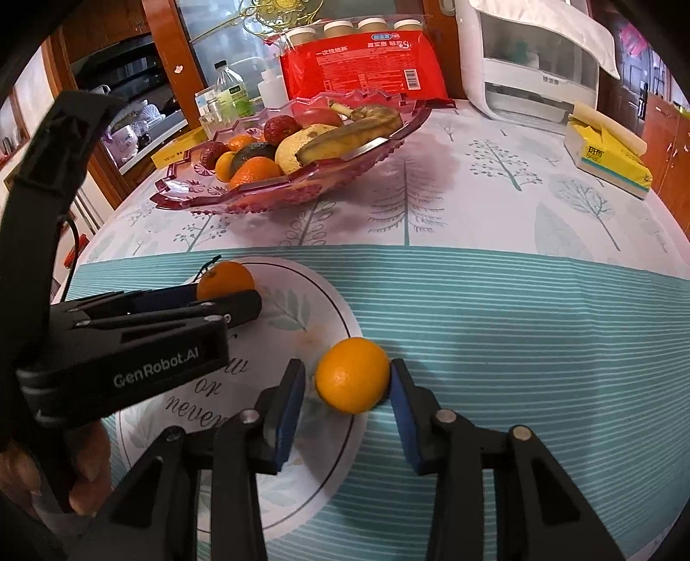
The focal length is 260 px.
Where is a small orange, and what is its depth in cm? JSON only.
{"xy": [352, 375], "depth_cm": 10.3}
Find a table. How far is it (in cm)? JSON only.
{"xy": [517, 324], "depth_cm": 13.0}
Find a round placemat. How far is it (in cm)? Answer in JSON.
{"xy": [301, 310], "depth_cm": 16.3}
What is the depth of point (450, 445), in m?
0.06
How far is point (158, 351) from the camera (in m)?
0.07
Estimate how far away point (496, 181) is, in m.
0.21
